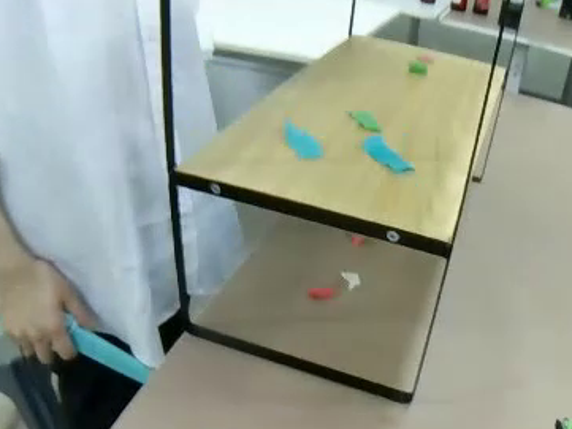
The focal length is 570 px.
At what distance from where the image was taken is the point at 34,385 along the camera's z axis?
108.4 cm

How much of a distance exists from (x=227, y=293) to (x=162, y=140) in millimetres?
207

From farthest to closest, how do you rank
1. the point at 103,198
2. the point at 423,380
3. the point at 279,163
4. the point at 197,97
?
the point at 197,97 > the point at 103,198 > the point at 423,380 > the point at 279,163

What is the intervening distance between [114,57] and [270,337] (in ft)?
1.033

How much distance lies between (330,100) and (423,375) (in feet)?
0.850

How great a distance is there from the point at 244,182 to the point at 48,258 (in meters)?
0.344

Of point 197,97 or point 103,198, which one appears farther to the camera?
point 197,97

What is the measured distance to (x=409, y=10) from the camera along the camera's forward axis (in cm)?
197.5

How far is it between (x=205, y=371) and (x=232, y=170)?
0.172m

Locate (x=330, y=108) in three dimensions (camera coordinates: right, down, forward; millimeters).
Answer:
(38, -94, 504)

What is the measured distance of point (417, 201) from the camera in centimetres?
38.1

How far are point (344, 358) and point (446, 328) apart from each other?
0.341 ft

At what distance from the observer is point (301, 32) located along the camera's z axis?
1283 mm

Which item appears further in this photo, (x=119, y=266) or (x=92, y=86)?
(x=119, y=266)

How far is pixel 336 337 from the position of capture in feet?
1.632

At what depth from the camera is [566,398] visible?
43.5 centimetres

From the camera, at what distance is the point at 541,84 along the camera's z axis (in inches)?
128.41

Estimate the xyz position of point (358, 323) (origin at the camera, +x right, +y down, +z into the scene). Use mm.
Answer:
(65, 99, 511)

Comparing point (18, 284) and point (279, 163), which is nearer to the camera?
point (279, 163)

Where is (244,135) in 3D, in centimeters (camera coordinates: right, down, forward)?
(-3.3, -6.3, 45.3)

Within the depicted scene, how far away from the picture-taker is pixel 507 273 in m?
0.577

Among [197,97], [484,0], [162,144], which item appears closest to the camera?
[162,144]

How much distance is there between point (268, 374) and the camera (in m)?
0.460
